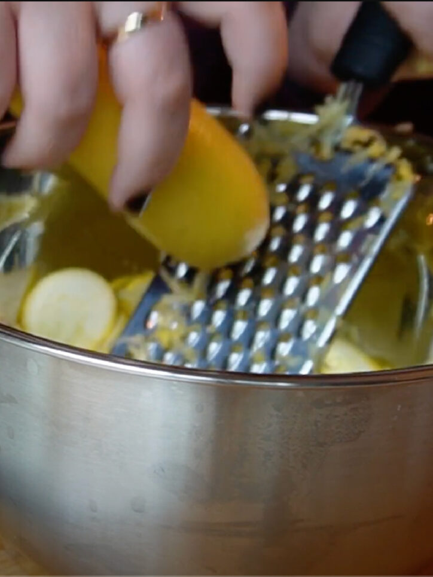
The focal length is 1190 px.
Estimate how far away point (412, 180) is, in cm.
42.7
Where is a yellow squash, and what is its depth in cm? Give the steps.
Position in the image: (192, 191)
Edges: (16, 95), (262, 239)
Span in the image = √((262 − 16)² + (239 − 95)²) = 285 px
True span ≈ 9.0 cm
Depth = focal length × true span ÷ span in the image = 1190 × 9.0 ÷ 285 = 37.6 cm
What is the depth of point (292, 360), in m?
0.400
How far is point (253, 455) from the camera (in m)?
0.299
